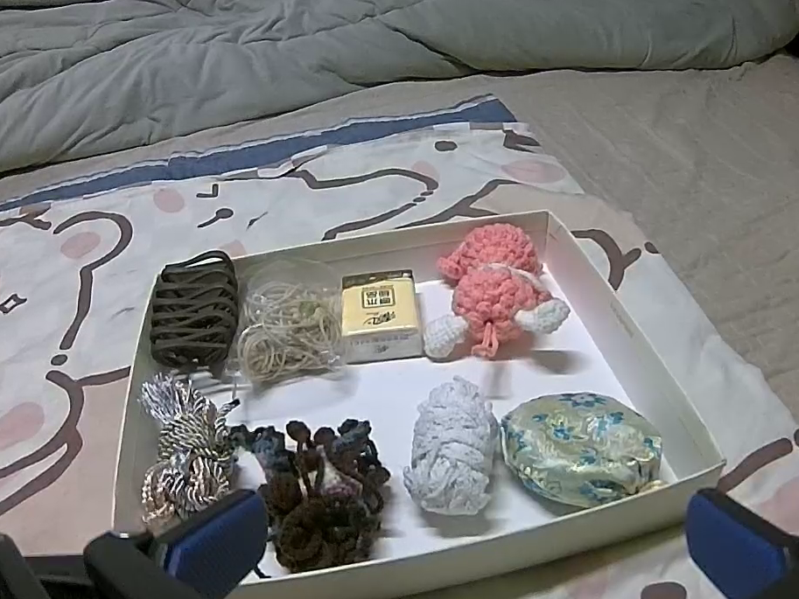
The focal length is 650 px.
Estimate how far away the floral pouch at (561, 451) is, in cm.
36.0
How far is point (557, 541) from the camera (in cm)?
31.1
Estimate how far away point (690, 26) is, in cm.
94.9
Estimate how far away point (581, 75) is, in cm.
91.3
